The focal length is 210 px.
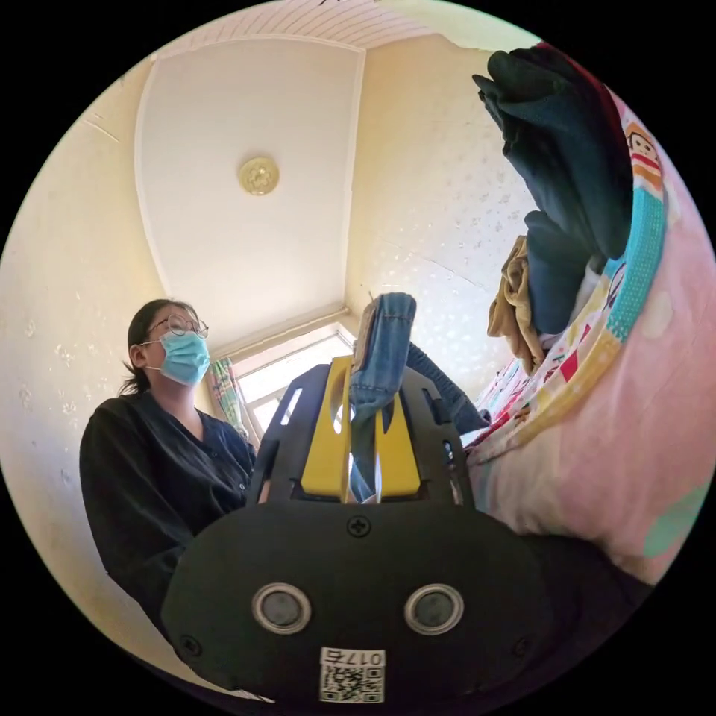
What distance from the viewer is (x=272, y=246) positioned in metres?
2.20

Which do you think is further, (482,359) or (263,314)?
(263,314)

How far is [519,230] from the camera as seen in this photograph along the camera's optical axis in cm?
111.4

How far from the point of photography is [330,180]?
1.97 meters

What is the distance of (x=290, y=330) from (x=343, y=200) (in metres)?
2.02

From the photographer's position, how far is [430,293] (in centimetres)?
212.6

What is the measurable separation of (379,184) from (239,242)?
1.73 metres

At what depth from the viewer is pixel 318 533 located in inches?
1.65

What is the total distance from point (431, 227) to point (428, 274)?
0.50m

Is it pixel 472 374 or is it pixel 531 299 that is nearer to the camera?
pixel 531 299

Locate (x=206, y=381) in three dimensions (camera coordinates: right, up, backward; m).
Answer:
(-1.995, -0.211, -2.304)

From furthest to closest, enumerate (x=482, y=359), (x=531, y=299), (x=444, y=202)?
(x=482, y=359) > (x=444, y=202) > (x=531, y=299)

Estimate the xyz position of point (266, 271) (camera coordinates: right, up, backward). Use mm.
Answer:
(-1179, 1196, -2371)

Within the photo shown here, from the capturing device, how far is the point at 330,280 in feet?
10.09

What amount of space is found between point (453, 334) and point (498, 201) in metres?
1.39

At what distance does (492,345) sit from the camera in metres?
1.77

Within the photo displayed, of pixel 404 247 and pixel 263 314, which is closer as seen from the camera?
pixel 404 247

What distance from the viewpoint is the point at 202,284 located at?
1.93 metres

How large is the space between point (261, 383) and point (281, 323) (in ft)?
3.16

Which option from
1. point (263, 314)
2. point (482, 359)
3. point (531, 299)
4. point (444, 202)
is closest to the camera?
point (531, 299)

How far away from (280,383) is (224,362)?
825 mm

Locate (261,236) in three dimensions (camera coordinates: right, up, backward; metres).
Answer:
(-1.140, 1.504, -2.022)

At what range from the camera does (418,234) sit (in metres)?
1.89
